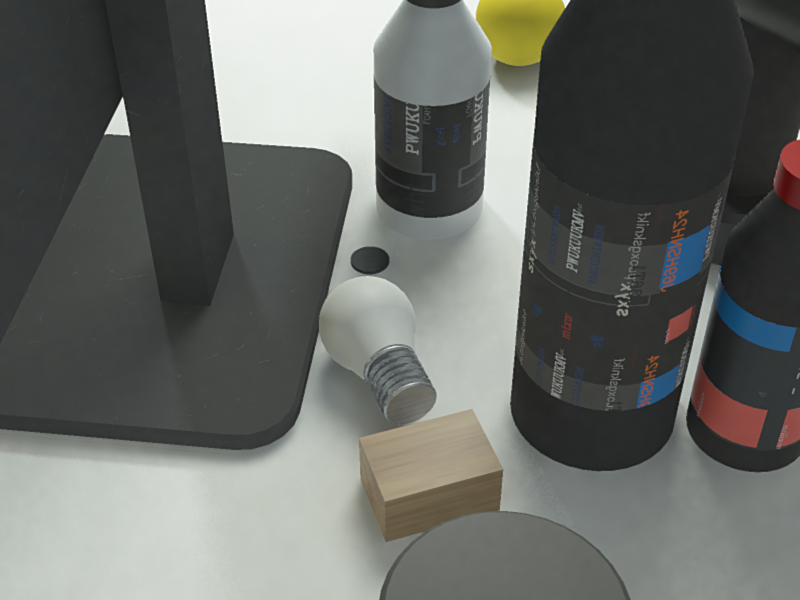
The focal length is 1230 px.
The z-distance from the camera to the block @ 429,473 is 0.508 m.
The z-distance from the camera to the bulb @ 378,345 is 0.551 m.
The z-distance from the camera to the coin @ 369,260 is 0.644 m.
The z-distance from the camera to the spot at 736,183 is 0.625 m.
